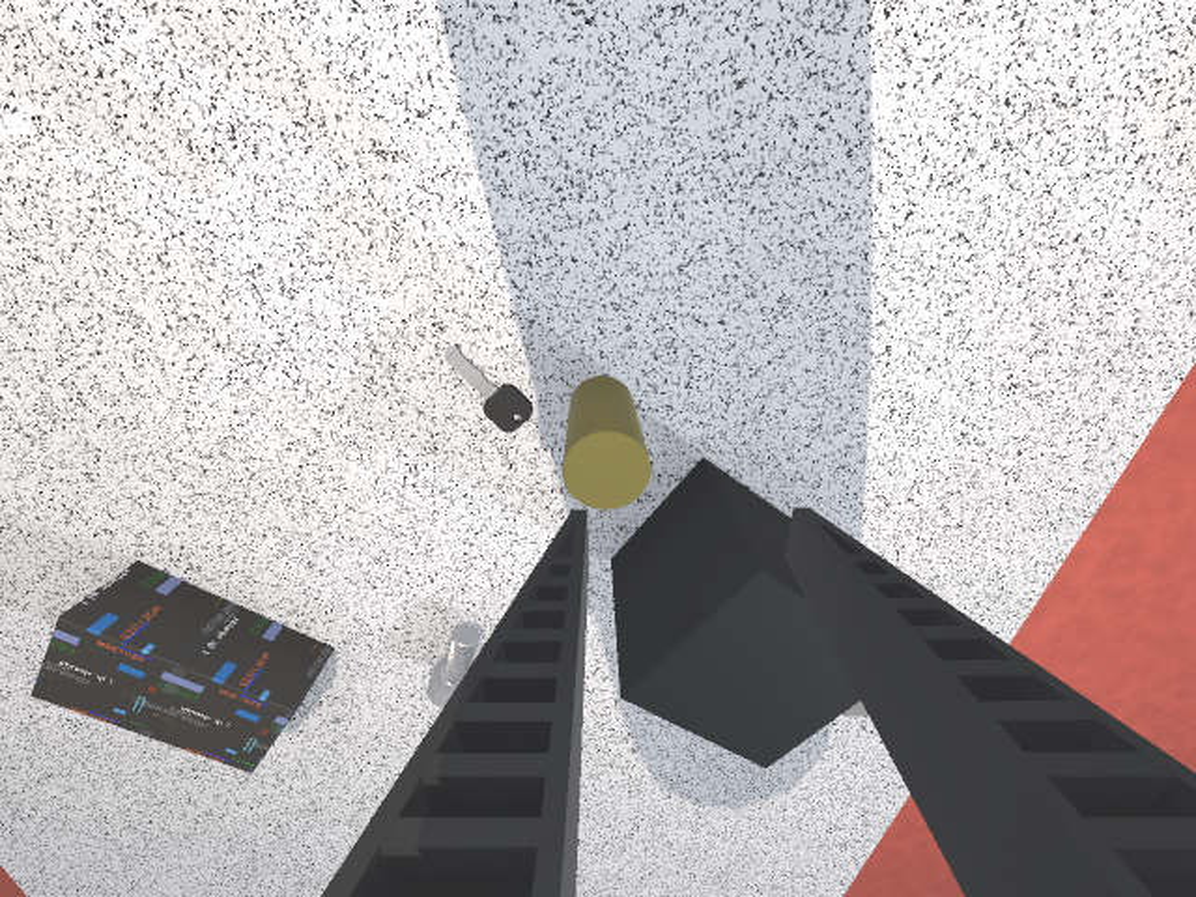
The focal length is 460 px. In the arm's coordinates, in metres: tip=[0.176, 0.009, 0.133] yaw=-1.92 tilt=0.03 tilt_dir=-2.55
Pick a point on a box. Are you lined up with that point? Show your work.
Box: pixel (724, 623)
Where the gripper would land: (650, 420)
Gap right in the image ≈ 0.017 m
Gap up in the image ≈ -0.044 m
Image right, in the arm's axes = (cos(yaw), sin(yaw)) = (cos(-1.92), sin(-1.92)) = (-0.342, -0.940)
Image up, in the arm's axes = (-sin(yaw), cos(yaw)) = (0.940, -0.342)
Move = gap right * image right + gap up * image up = 0.017 * (-0.342, -0.940) + (-0.044) * (0.940, -0.342) = (-0.047, -0.001) m
New position = tip + move = (0.176, 0.009) + (-0.047, -0.001) = (0.129, 0.008) m
Distance to move = sqrt((-0.047)^2 + (-0.001)^2) = 0.047 m
Lined up (within 0.02 m)? 0.047 >= 0.02, so no
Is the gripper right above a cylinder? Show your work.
Cylinder: pixel (604, 445)
Where the gripper would land: (650, 420)
Gap right in the image ≈ -0.025 m
Gap up in the image ≈ 0.018 m, after correcting for the viewing angle (in raw pixels, the point is below the landing spot)
Image right, in the arm's axes = (cos(yaw), sin(yaw)) = (cos(-1.92), sin(-1.92)) = (-0.342, -0.940)
Image up, in the arm's axes = (-sin(yaw), cos(yaw)) = (0.940, -0.342)
Move = gap right * image right + gap up * image up = -0.025 * (-0.342, -0.940) + 0.018 * (0.940, -0.342) = (0.025, 0.017) m
New position = tip + move = (0.176, 0.009) + (0.025, 0.017) = (0.201, 0.026) m
Distance to move = sqrt(0.025^2 + 0.017^2) = 0.030 m
Lined up (within 0.02 m)? 0.030 >= 0.02, so no
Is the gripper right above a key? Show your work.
Key: pixel (494, 395)
Where the gripper would land: (650, 420)
Gap right in the image ≈ -0.073 m
Gap up in the image ≈ 0.016 m
Image right, in the arm's axes = (cos(yaw), sin(yaw)) = (cos(-1.92), sin(-1.92)) = (-0.342, -0.940)
Image up, in the arm's axes = (-sin(yaw), cos(yaw)) = (0.940, -0.342)
Move = gap right * image right + gap up * image up = -0.073 * (-0.342, -0.940) + 0.016 * (0.940, -0.342) = (0.040, 0.063) m
New position = tip + move = (0.176, 0.009) + (0.040, 0.063) = (0.216, 0.072) m
Distance to move = sqrt(0.040^2 + 0.063^2) = 0.075 m
Lined up (within 0.02 m)? 0.075 >= 0.02, so no
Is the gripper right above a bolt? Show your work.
Bolt: pixel (453, 664)
Where the gripper would land: (650, 420)
Gap right in the image ≈ -0.112 m
Gap up in the image ≈ -0.140 m
Image right, in the arm's axes = (cos(yaw), sin(yaw)) = (cos(-1.92), sin(-1.92)) = (-0.342, -0.940)
Image up, in the arm's axes = (-sin(yaw), cos(yaw)) = (0.940, -0.342)
Move = gap right * image right + gap up * image up = -0.112 * (-0.342, -0.940) + (-0.140) * (0.940, -0.342) = (-0.093, 0.153) m
New position = tip + move = (0.176, 0.009) + (-0.093, 0.153) = (0.083, 0.162) m
Distance to move = sqrt((-0.093)^2 + 0.153^2) = 0.179 m
Lined up (within 0.02 m)? 0.179 >= 0.02, so no
